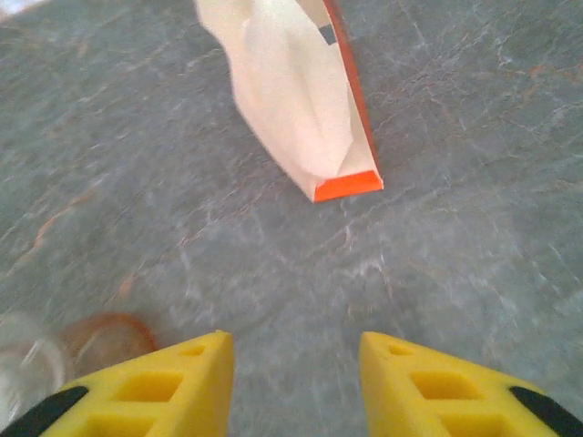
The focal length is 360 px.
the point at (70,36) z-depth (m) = 0.38
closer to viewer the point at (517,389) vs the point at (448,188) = point at (517,389)
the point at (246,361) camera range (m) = 0.26
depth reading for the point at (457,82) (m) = 0.26
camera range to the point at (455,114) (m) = 0.26
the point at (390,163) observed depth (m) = 0.27
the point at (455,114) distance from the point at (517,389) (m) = 0.24
